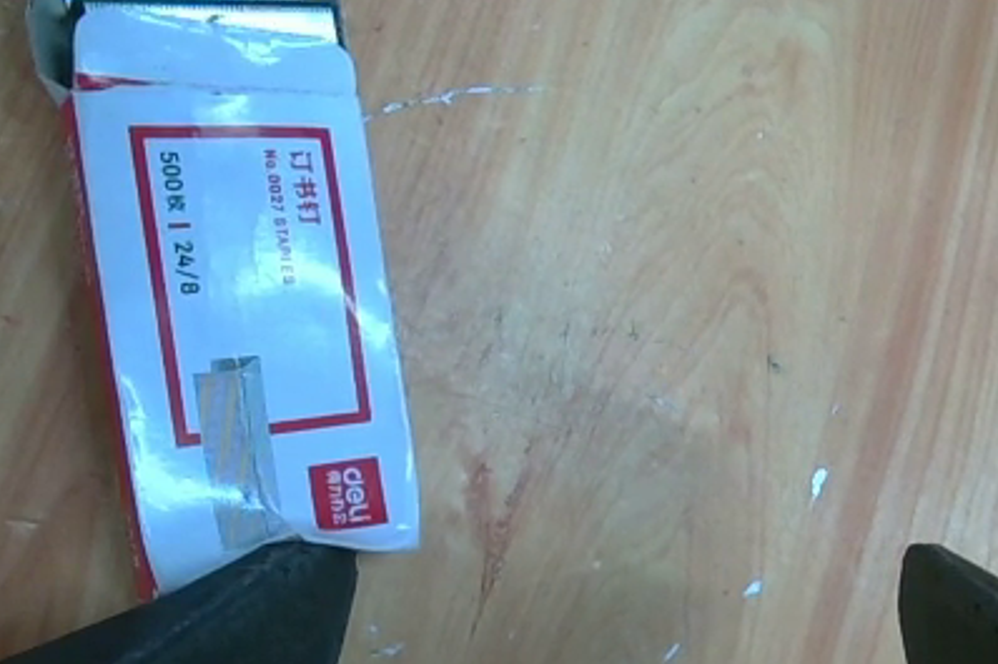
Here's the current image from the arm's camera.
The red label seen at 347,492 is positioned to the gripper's left.
